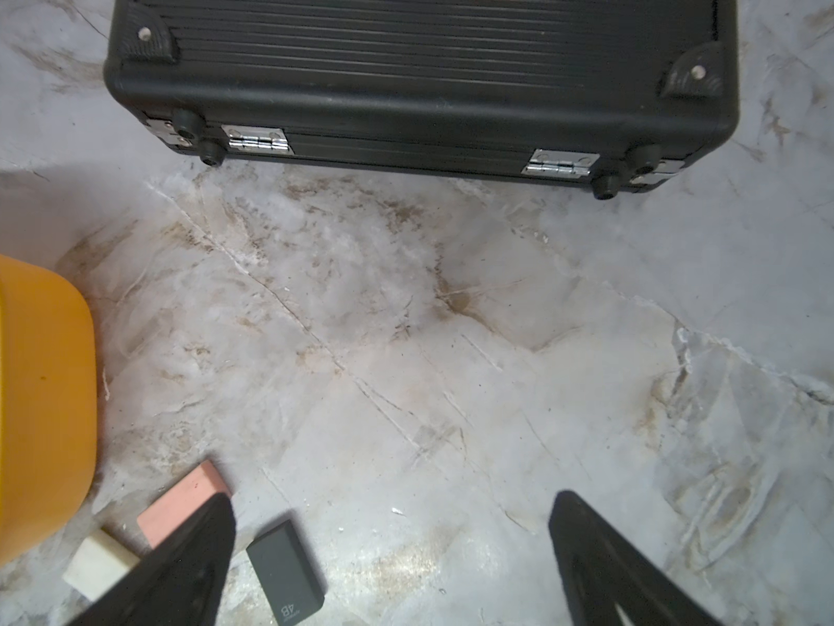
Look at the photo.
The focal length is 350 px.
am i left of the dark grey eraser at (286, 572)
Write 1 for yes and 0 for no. 0
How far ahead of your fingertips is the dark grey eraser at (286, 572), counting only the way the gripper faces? That'd be 0.047m.
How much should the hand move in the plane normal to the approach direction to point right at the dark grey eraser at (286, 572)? Move 0.059m to the left and 0.112m down.
